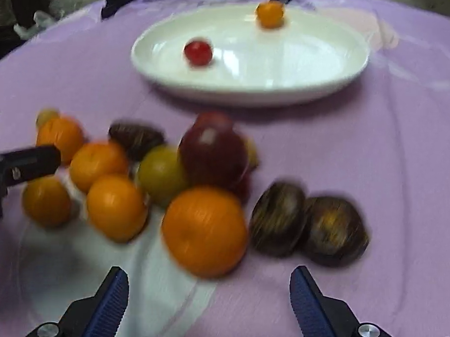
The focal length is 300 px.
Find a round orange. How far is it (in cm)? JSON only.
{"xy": [204, 224], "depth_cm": 14.2}
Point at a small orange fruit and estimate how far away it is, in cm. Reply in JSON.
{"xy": [98, 159], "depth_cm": 19.2}
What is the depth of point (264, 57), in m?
0.313
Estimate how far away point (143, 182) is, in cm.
18.1
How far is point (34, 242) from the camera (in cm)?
19.0
